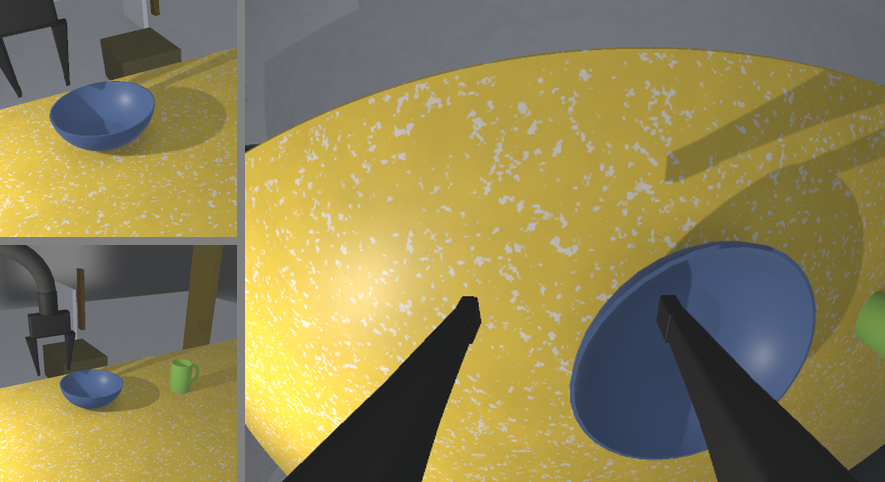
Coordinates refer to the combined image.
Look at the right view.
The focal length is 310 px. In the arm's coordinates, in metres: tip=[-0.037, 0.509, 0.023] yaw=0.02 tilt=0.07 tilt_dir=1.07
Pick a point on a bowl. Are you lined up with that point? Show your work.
Bowl: at (643, 368)
Spot straight below the gripper: (563, 251)
Offset right in the image ≈ 0.068 m
Offset up in the image ≈ -0.107 m
Image right, in the arm's axes = (cos(yaw), sin(yaw)) = (cos(0.02), sin(0.02)) = (1.000, 0.020)
Image up, in the arm's axes = (-sin(yaw), cos(yaw)) = (-0.020, 1.000)
Move = offset right × image right + offset up × image up = 0.068 × (1.000, 0.020) + (-0.107) × (-0.020, 1.000) = (0.070, -0.106) m
Target = tip + move = (-0.037, 0.509) + (0.070, -0.106) = (0.033, 0.403) m
Length of the move = √(0.070² + (-0.106)²) = 0.127 m
Lined up (within 0.02 m)? 0.127 ≥ 0.02, so no
